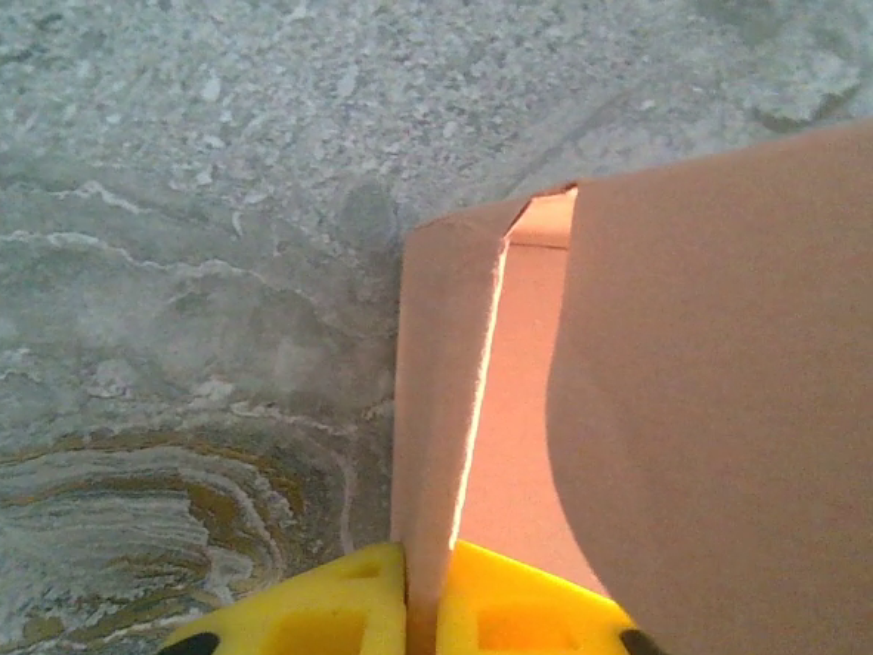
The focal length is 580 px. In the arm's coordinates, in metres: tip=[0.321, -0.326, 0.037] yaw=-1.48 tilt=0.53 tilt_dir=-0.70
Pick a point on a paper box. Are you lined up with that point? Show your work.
Paper box: at (684, 302)
Spot straight below the gripper: (375, 529)
Gap right in the picture ≈ 0.015 m
Gap up in the picture ≈ 0.043 m
Picture right, in the arm's axes = (cos(yaw), sin(yaw)) = (cos(-1.48), sin(-1.48)) = (0.091, -0.996)
Picture up, in the arm's axes = (-sin(yaw), cos(yaw)) = (0.996, 0.091)
Move = gap right · picture right + gap up · picture up = 0.015 · (0.091, -0.996) + 0.043 · (0.996, 0.091) = (0.044, -0.011) m
New position = tip + move = (0.321, -0.326) + (0.044, -0.011) = (0.365, -0.337) m
Distance to move = √(0.044² + (-0.011)²) = 0.045 m
Lined up (within 0.02 m)? 0.045 ≥ 0.02, so no
